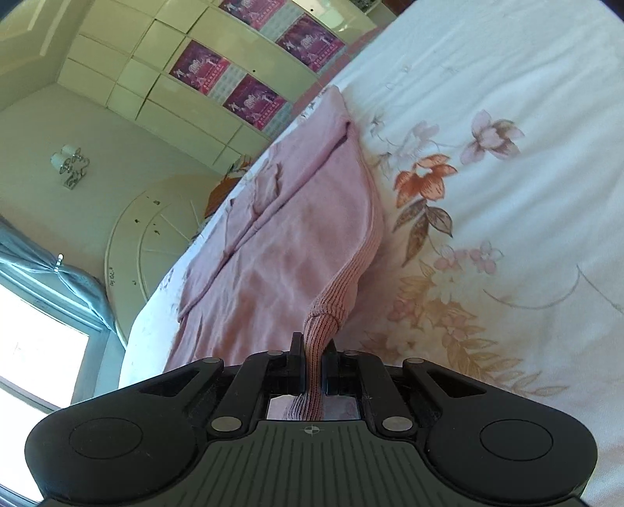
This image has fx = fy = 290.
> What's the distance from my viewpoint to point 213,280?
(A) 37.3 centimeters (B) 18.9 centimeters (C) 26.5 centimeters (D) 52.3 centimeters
D
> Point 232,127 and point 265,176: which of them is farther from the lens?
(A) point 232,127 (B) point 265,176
A
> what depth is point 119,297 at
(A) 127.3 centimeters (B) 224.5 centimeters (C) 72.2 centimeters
A
